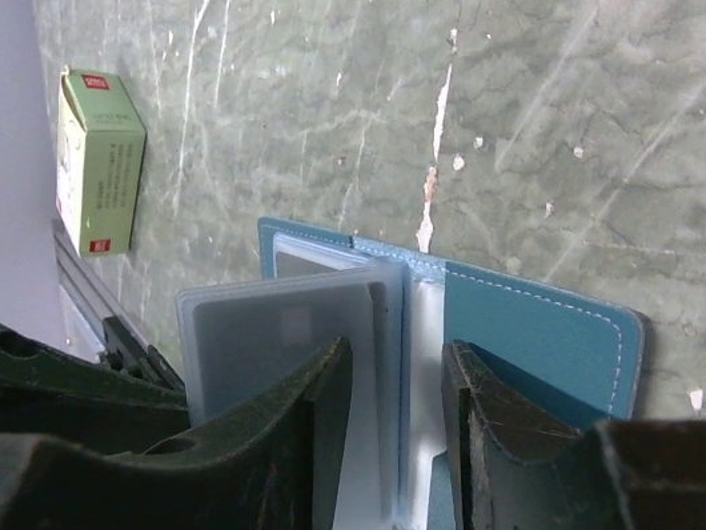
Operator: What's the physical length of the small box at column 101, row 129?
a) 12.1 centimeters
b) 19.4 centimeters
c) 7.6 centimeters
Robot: a) 12.1 centimeters
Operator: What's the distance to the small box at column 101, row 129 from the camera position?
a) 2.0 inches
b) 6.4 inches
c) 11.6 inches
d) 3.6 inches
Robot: c) 11.6 inches
